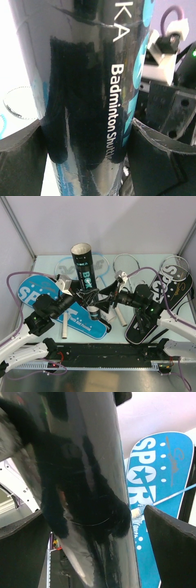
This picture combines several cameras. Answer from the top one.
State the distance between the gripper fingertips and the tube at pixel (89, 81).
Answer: 8.3 centimetres
